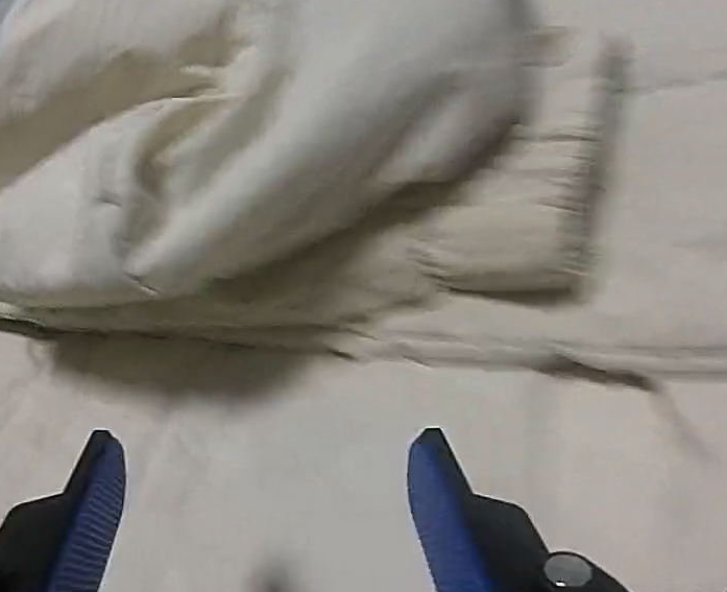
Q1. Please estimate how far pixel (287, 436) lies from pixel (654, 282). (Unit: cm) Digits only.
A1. 13.5

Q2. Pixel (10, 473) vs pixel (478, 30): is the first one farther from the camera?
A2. Yes

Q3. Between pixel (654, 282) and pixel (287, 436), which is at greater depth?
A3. pixel (287, 436)

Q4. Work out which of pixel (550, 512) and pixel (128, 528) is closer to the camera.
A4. pixel (550, 512)

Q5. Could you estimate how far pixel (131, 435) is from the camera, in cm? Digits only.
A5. 24.6

